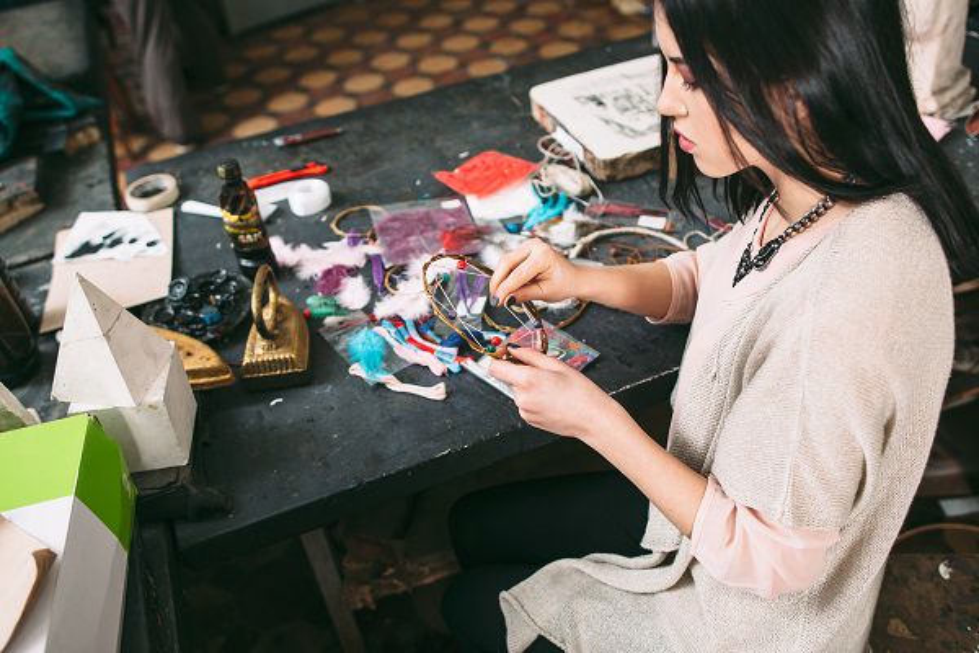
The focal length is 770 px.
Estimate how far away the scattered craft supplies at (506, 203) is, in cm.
173.9
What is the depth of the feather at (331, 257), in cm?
164.0
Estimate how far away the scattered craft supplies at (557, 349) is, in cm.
136.5
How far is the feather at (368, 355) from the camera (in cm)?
139.7
